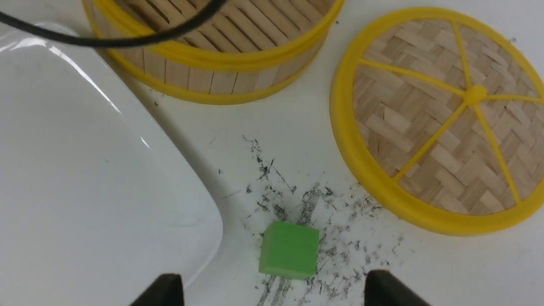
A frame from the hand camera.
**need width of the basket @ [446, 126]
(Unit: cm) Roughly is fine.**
22 centimetres

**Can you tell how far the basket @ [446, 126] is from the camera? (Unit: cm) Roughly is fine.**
39 centimetres

